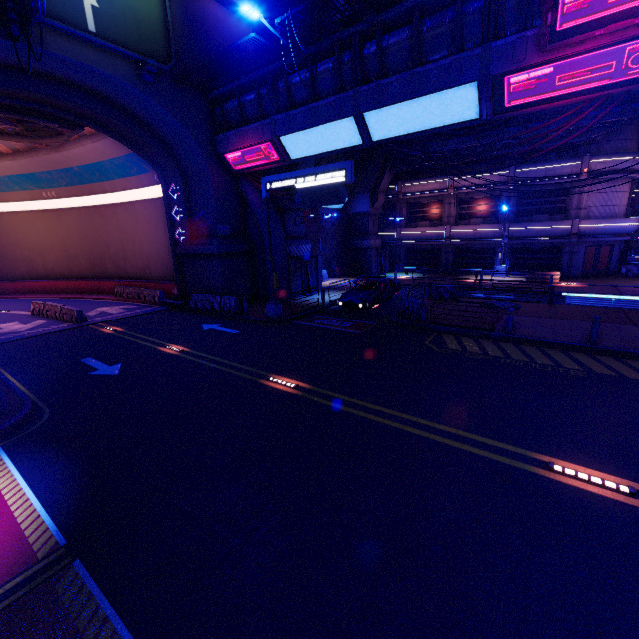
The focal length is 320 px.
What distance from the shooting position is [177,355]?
12.9 meters

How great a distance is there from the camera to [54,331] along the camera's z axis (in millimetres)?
16984

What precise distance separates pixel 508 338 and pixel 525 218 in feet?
68.2

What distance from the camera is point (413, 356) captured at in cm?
1183

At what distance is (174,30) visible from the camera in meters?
16.9

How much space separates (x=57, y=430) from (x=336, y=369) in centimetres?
783

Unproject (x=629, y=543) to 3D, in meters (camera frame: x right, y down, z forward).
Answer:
(4.49, 3.25, 4.63)

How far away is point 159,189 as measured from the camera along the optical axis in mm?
24078

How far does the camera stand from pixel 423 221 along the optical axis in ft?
110

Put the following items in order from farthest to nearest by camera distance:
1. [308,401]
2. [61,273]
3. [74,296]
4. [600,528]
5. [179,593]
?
[61,273]
[74,296]
[308,401]
[600,528]
[179,593]

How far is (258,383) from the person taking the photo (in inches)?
400

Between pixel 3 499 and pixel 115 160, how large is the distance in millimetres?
24325

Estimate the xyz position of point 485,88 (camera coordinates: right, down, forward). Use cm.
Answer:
(591, -822, 1136)

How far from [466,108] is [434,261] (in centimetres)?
2266

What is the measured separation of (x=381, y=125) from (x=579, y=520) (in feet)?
48.8

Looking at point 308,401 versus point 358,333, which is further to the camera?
point 358,333

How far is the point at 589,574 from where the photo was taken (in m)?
4.24

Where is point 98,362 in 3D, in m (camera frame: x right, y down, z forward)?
(-8.65, 1.70, 12.50)

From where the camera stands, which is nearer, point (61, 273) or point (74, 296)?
point (74, 296)

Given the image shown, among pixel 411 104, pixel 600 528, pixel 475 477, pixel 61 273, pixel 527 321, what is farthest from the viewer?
pixel 61 273

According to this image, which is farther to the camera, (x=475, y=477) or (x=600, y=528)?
(x=475, y=477)

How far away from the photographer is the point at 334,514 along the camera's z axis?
5301 mm

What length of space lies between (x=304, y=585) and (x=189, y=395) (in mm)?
6586
